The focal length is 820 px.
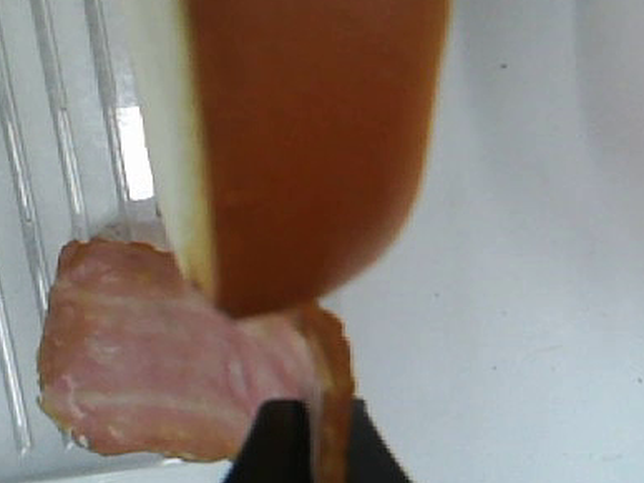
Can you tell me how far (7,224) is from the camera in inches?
7.35

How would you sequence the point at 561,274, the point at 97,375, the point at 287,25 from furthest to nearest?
the point at 561,274
the point at 97,375
the point at 287,25

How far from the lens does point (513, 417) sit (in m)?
0.206

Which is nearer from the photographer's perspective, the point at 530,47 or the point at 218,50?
the point at 218,50

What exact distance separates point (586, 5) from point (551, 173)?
0.038 metres

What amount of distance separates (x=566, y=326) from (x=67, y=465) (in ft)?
0.416

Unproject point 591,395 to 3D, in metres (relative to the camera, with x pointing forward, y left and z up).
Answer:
(0.206, -0.067, -0.038)

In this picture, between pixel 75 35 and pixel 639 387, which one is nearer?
pixel 75 35

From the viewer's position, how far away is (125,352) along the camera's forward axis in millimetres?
175

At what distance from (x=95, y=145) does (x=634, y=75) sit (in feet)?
0.407

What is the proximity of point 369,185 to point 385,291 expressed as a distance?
136 millimetres

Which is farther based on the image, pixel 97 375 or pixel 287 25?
pixel 97 375

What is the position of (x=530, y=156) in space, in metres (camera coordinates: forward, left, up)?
(0.193, -0.049, 0.020)

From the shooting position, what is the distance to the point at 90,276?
0.179m

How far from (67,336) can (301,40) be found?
0.462 ft

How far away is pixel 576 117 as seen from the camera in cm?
19.2

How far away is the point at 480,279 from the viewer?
0.198 meters

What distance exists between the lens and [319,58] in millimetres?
55

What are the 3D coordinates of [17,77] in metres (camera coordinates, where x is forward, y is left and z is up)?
(0.180, 0.067, 0.036)

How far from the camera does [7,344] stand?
19.2 cm

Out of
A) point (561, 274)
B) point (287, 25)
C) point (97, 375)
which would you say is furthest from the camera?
point (561, 274)

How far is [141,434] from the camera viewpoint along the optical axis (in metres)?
0.178
